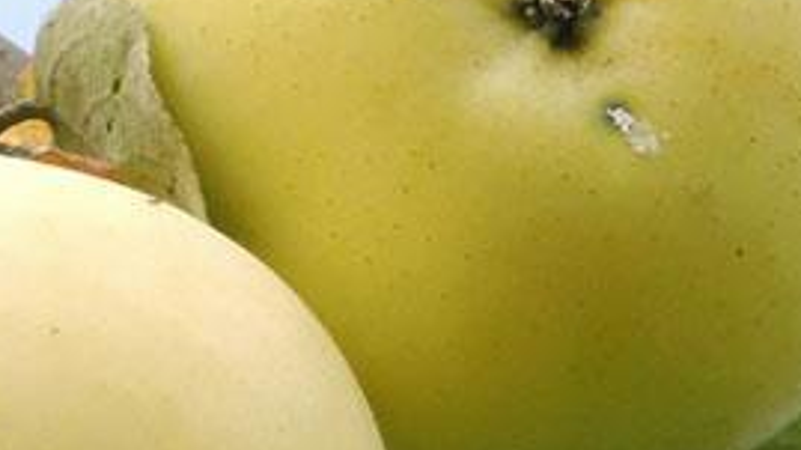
Let me know the depth of the green bract leaf at column 111, row 96. (in millimetres) 419 millimetres
Find the distance between the apple at column 558, row 75 and the camera. (in millimetres) 409 millimetres
Give me the range from the camera to point column 424, row 126. (in millimetres) 407 millimetres
the depth at point column 129, row 168? (in millimetres) 414 millimetres
what is distance of point column 260, row 421 to the camera
(in millimetres) 385 millimetres
What distance separates point column 221, row 114 from the camera? (in millimetres) 417 millimetres
